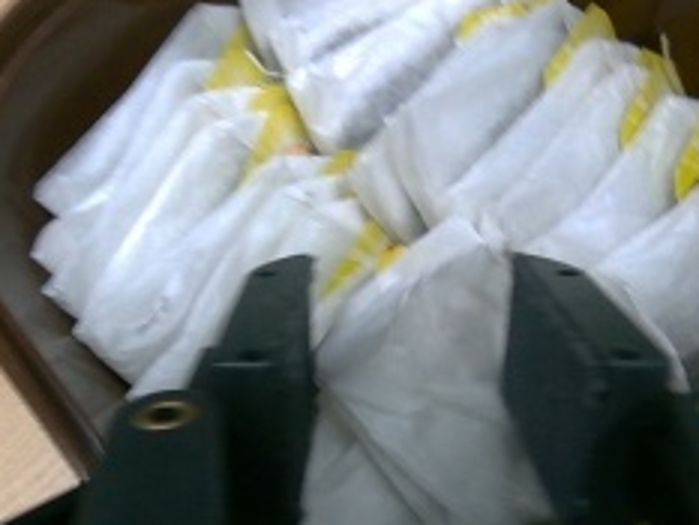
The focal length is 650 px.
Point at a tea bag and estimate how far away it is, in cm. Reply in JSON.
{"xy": [631, 199], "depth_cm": 11.0}
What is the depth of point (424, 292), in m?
0.108
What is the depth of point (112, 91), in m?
0.124
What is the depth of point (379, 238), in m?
0.119
